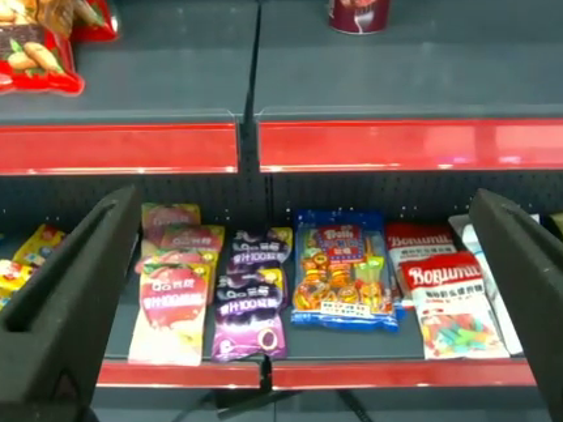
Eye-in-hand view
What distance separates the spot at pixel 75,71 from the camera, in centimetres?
41.1 centimetres

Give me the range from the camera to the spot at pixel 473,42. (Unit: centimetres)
44.0 centimetres

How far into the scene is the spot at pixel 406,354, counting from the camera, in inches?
23.8 inches

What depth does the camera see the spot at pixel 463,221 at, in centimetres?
73.5 centimetres

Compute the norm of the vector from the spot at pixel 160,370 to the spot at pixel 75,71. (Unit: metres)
0.413 metres

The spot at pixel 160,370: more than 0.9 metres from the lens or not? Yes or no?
no

